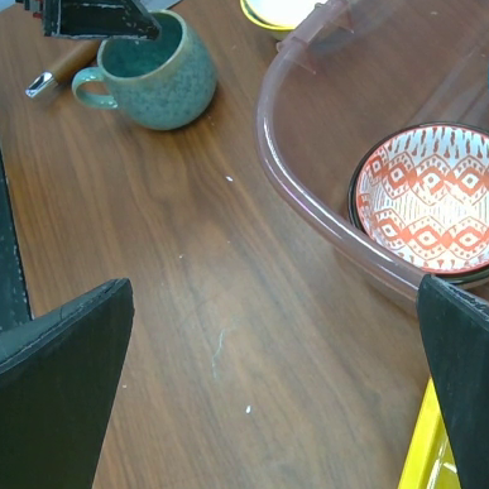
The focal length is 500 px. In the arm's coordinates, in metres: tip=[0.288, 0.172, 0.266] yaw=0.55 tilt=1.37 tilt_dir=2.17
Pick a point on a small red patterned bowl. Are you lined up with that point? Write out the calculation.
Small red patterned bowl: pixel (442, 195)
Where the gripper would land if lowered vertically: (354, 408)
Error right in the image ≈ 0.084 m
Error up in the image ≈ 0.154 m
Image right, in the arm's axes = (cos(yaw), sin(yaw)) = (cos(0.55), sin(0.55)) = (0.853, 0.523)
Image up, in the arm's axes = (-sin(yaw), cos(yaw)) = (-0.523, 0.853)
Move = error right * image right + error up * image up = 0.084 * (0.853, 0.523) + 0.154 * (-0.523, 0.853) = (-0.009, 0.175) m
Target = tip + move = (0.288, 0.172) + (-0.009, 0.175) = (0.279, 0.347) m
Distance to move = sqrt((-0.009)^2 + 0.175^2) = 0.175 m
Lined up (within 0.02 m)? 0.175 >= 0.02, so no
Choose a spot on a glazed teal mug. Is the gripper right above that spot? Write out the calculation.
Glazed teal mug: pixel (159, 81)
Where the gripper would land if lowered vertically: (354, 408)
Error right in the image ≈ -0.150 m
Error up in the image ≈ 0.278 m
Image right, in the arm's axes = (cos(yaw), sin(yaw)) = (cos(0.55), sin(0.55)) = (0.853, 0.523)
Image up, in the arm's axes = (-sin(yaw), cos(yaw)) = (-0.523, 0.853)
Move = error right * image right + error up * image up = -0.150 * (0.853, 0.523) + 0.278 * (-0.523, 0.853) = (-0.273, 0.159) m
Target = tip + move = (0.288, 0.172) + (-0.273, 0.159) = (0.015, 0.331) m
Distance to move = sqrt((-0.273)^2 + 0.159^2) = 0.316 m
Lined up (within 0.02 m)? 0.316 >= 0.02, so no
